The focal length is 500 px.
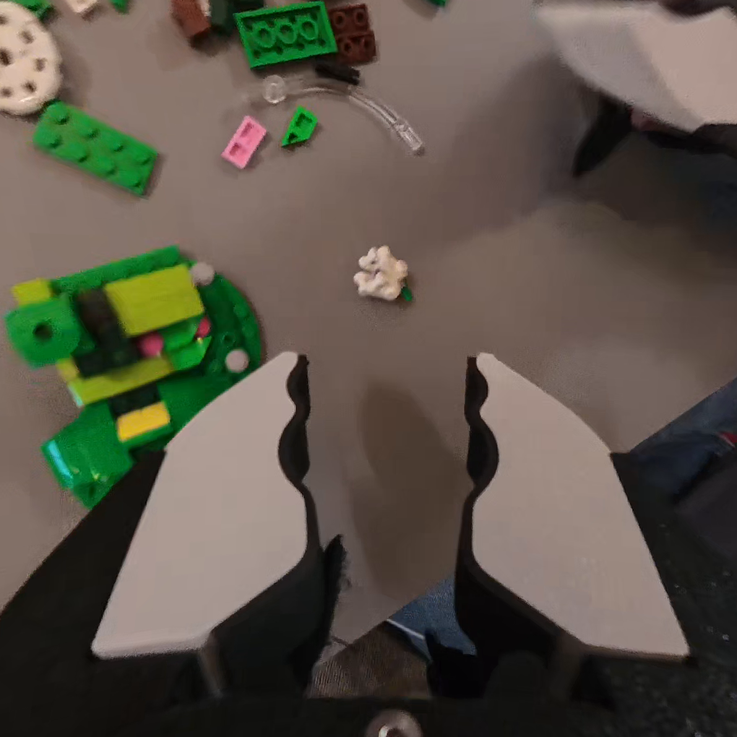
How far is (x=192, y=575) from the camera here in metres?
0.07

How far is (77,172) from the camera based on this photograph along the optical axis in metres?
0.17

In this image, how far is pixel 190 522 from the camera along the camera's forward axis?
78 millimetres

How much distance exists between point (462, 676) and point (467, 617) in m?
0.39

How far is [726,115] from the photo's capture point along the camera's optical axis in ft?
0.44

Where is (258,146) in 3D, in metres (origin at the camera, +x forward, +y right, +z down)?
(0.186, -0.039, -0.079)

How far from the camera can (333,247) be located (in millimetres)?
200

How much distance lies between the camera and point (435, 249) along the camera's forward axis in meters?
0.21

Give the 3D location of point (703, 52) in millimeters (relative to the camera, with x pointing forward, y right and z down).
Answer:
(123, 82, -77)

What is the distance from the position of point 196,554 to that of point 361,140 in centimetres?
17.2

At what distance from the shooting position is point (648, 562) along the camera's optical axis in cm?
6.9

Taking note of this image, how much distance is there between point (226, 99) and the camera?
0.18 metres

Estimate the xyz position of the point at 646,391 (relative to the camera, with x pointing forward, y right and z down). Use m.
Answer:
(0.265, 0.152, 0.014)

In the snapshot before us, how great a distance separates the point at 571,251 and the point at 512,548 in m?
0.20

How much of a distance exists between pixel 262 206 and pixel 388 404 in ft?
0.30

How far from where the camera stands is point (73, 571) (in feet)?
0.23
